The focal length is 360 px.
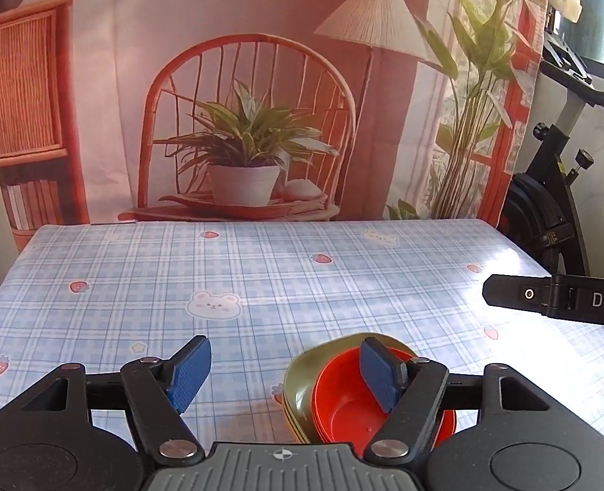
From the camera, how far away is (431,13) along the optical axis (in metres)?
0.597

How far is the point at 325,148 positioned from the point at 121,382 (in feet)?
2.264

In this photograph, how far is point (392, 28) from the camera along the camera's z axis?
603mm

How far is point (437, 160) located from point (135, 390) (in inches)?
33.44

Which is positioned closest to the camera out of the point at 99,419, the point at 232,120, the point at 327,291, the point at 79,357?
the point at 99,419

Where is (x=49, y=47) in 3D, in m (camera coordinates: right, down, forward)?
(-0.439, -0.358, 0.447)

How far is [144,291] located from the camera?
44.0cm

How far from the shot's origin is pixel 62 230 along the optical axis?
543mm

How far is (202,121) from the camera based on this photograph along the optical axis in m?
0.622

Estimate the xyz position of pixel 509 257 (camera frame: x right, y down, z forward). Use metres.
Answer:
(0.425, 0.020, 0.648)

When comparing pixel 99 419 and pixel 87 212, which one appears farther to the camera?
pixel 87 212

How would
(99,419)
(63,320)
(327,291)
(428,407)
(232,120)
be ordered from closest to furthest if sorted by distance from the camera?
(428,407)
(99,419)
(63,320)
(327,291)
(232,120)

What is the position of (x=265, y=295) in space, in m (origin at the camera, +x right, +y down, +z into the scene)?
(-0.047, 0.066, 0.467)

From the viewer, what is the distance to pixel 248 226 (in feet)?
2.048

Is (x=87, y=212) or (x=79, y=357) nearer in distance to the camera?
(x=79, y=357)

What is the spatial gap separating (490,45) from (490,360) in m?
0.695

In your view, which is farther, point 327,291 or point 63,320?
point 327,291

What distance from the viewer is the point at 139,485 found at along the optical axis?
0.046m

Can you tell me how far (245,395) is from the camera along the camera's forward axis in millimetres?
333

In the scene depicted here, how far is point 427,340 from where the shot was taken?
427mm

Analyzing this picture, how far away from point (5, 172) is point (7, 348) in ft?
1.439

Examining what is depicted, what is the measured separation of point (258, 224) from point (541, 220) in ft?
2.697

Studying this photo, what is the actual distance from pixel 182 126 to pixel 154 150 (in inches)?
2.81
